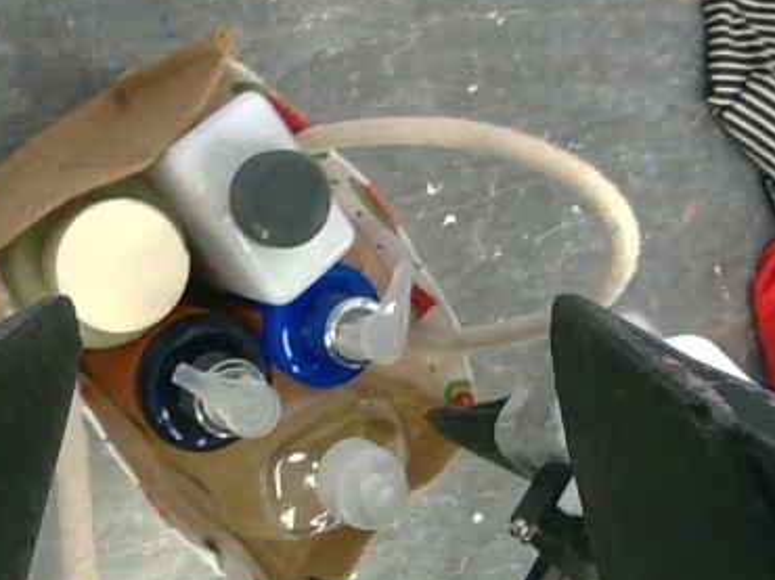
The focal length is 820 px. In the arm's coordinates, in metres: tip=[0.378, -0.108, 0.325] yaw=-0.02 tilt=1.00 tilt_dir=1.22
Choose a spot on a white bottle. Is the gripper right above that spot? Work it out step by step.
White bottle: at (252, 199)
Where the gripper would land: (118, 275)
Offset right in the picture ≈ 0.041 m
Offset up in the picture ≈ 0.026 m
Picture right, in the arm's axes = (cos(yaw), sin(yaw)) = (cos(-0.02), sin(-0.02)) = (1.000, -0.020)
Picture up, in the arm's axes = (-sin(yaw), cos(yaw)) = (0.020, 1.000)
Move = offset right × picture right + offset up × picture up = 0.041 × (1.000, -0.020) + 0.026 × (0.020, 1.000) = (0.042, 0.025) m
Goal = tip + move = (0.378, -0.108) + (0.042, 0.025) = (0.420, -0.083) m
Length of the move = √(0.042² + 0.025²) = 0.049 m
Lined up (within 0.02 m)? 0.049 ≥ 0.02, so no
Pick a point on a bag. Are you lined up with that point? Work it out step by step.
Bag: at (172, 101)
Where the gripper would land: (118, 275)
Offset right in the picture ≈ 0.027 m
Offset up in the picture ≈ 0.067 m
Picture right, in the arm's axes = (cos(yaw), sin(yaw)) = (cos(-0.02), sin(-0.02)) = (1.000, -0.020)
Picture up, in the arm's axes = (-sin(yaw), cos(yaw)) = (0.020, 1.000)
Move = offset right × picture right + offset up × picture up = 0.027 × (1.000, -0.020) + 0.067 × (0.020, 1.000) = (0.028, 0.066) m
Goal = tip + move = (0.378, -0.108) + (0.028, 0.066) = (0.406, -0.042) m
Length of the move = √(0.028² + 0.066²) = 0.072 m
Lined up (within 0.02 m)? 0.072 ≥ 0.02, so no
